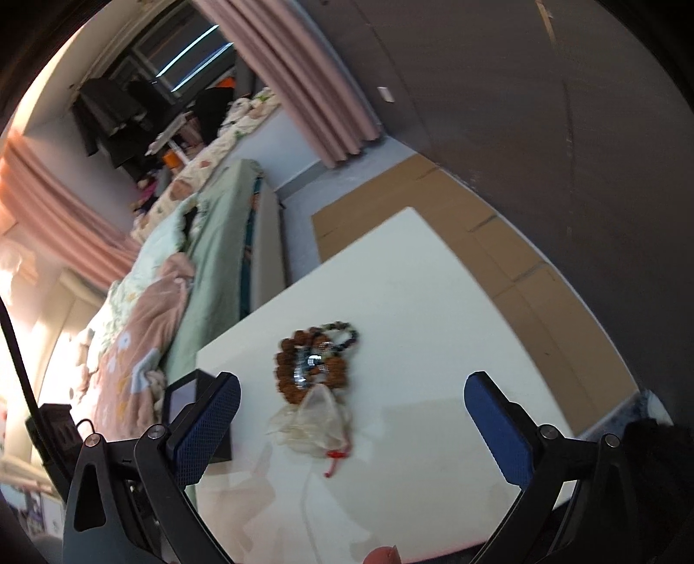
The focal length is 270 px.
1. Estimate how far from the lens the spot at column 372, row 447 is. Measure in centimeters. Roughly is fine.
20
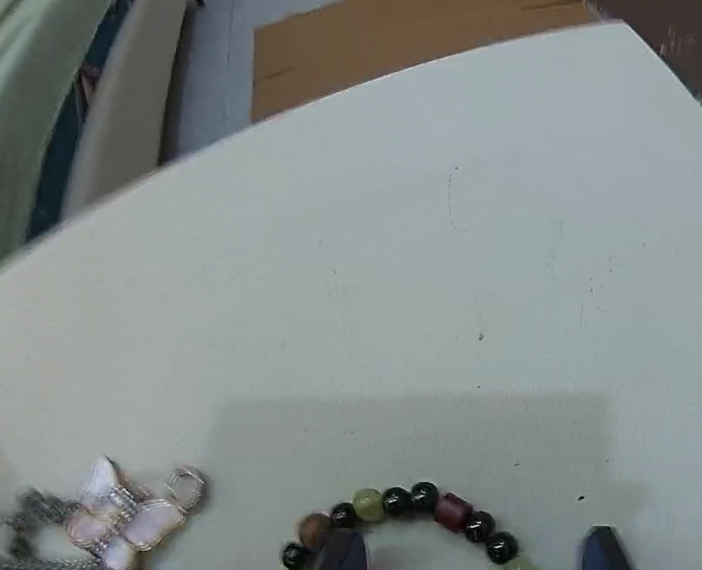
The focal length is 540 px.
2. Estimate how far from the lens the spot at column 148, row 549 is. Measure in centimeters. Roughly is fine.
14
